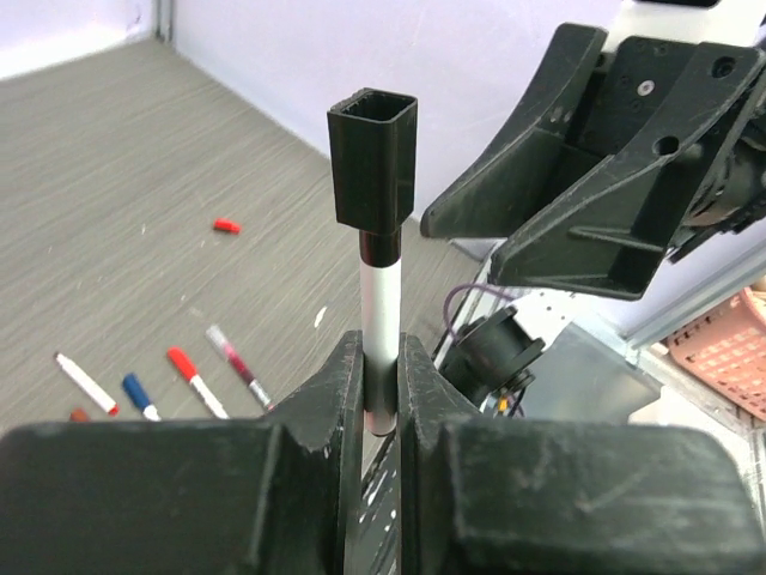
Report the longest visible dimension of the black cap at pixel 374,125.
Approximately 2.6 centimeters.

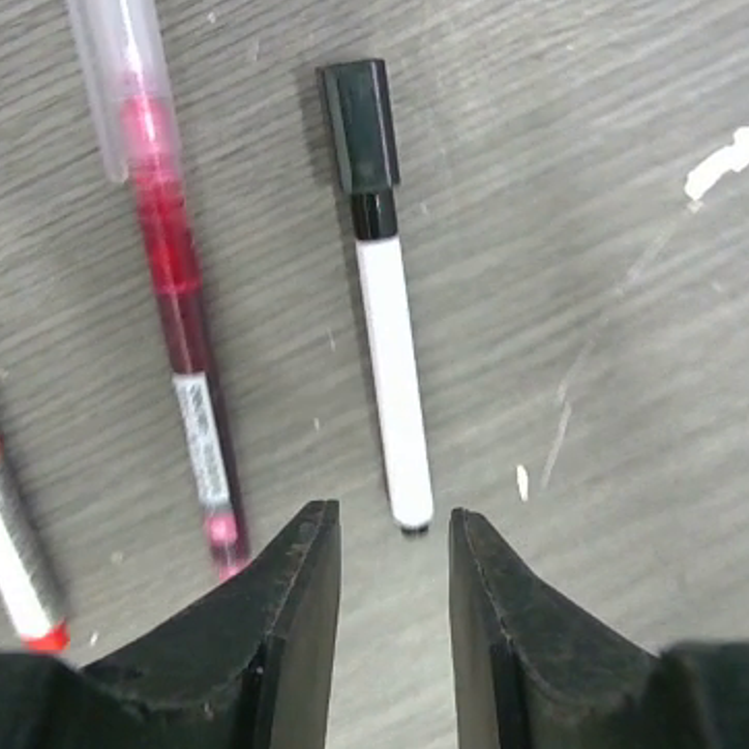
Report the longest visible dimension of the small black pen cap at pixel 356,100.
Approximately 3.2 centimeters.

